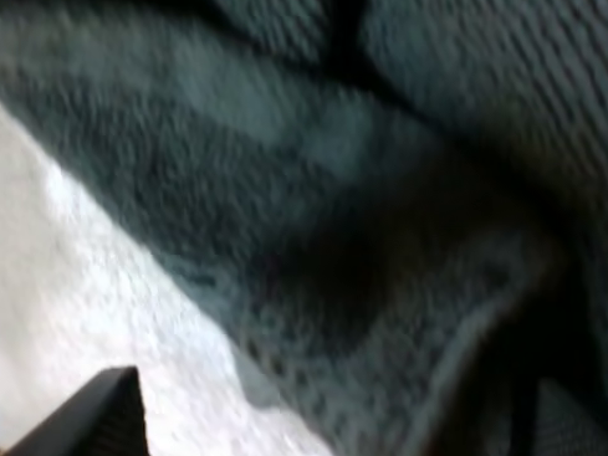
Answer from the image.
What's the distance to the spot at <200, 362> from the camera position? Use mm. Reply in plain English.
The depth of the spot at <200, 362> is 227 mm.
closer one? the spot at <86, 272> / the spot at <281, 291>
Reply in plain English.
Looking at the spot at <86, 272> and the spot at <281, 291>, what sits nearer the lens is the spot at <281, 291>.
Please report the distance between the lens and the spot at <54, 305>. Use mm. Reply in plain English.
The scene depth at the spot at <54, 305> is 294 mm.
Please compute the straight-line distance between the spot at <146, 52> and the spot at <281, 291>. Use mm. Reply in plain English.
A straight line from the spot at <146, 52> to the spot at <281, 291> would be 53 mm long.
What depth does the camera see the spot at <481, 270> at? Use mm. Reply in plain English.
The spot at <481, 270> lies at roughly 116 mm from the camera.
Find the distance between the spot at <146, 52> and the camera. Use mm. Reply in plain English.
Looking through the camera, the spot at <146, 52> is about 143 mm away.
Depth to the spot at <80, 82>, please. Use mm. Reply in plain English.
In this image, the depth of the spot at <80, 82> is roughly 150 mm.
